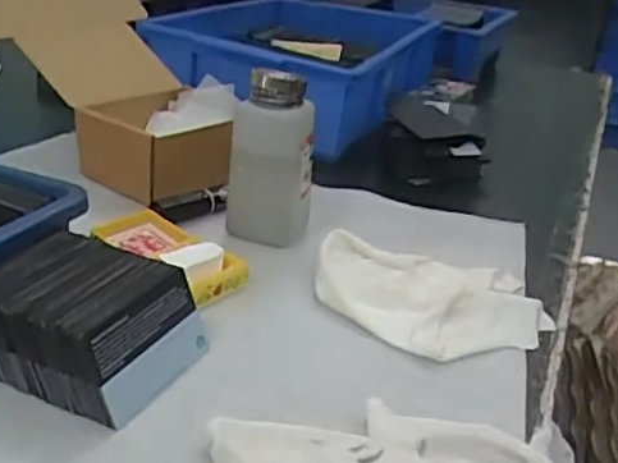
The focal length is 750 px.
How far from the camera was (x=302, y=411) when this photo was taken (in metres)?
0.419

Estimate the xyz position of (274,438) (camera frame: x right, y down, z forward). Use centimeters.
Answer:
(-1.7, 9.9, 36.2)

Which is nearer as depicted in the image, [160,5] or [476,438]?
[476,438]

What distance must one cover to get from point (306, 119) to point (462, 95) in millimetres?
450

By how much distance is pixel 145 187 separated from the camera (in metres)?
0.604

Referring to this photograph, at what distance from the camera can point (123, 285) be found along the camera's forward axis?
40.4cm

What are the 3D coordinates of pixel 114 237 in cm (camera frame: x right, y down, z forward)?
(-14.1, 0.4, 54.2)

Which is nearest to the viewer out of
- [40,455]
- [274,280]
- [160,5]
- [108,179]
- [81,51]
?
[40,455]

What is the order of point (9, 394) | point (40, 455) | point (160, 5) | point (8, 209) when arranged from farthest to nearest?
point (160, 5) → point (8, 209) → point (9, 394) → point (40, 455)

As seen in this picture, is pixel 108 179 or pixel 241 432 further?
pixel 108 179

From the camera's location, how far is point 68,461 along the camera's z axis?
35.1 cm

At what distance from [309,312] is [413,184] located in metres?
0.280

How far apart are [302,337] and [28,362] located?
0.161 metres

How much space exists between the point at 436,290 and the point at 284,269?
109 millimetres

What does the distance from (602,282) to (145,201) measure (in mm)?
873

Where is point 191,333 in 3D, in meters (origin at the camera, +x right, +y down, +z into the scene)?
(-0.067, 0.058, 0.430)

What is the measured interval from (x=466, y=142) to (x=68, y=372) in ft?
1.367

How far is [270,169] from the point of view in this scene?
0.535 m

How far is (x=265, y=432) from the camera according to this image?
14.27 inches

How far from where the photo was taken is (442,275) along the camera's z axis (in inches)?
19.98

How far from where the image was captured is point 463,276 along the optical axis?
51.7cm

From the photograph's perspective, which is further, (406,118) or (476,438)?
(406,118)

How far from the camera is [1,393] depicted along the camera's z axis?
0.395 metres
